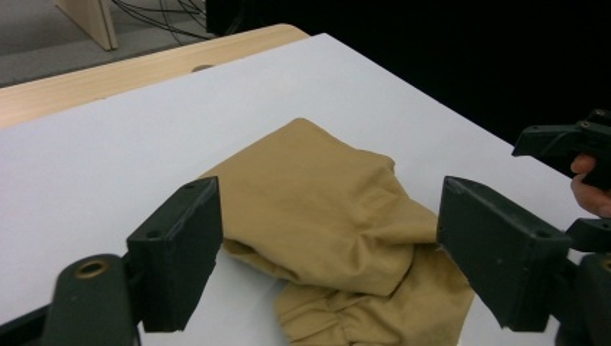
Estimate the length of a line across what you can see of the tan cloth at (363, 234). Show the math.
Real span ~ 12.3 cm
Endpoints: (283, 291), (412, 200)
Apparent span = sqrt((412 - 283)**2 + (291 - 200)**2) = 158 px
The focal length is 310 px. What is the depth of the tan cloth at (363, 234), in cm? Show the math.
Depth = focal length * real span / apparent span = 310 * 12.3 / 158 = 24.1 cm
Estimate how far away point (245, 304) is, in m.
0.24
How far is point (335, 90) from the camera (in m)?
0.47
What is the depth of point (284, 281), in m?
0.26
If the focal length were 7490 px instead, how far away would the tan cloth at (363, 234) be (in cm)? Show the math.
Depth = focal length * real span / apparent span = 7490 * 12.3 / 158 = 583.1 cm
